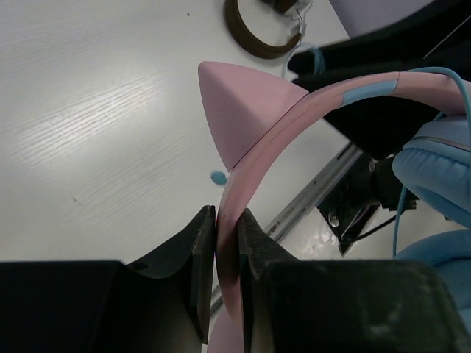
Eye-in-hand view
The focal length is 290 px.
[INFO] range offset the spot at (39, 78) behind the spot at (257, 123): 0.210m.
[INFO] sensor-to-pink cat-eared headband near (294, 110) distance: 0.116m.
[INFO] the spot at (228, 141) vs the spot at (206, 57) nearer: The spot at (228, 141).
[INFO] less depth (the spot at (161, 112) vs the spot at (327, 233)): The spot at (161, 112).
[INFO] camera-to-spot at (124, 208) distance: 0.349m.
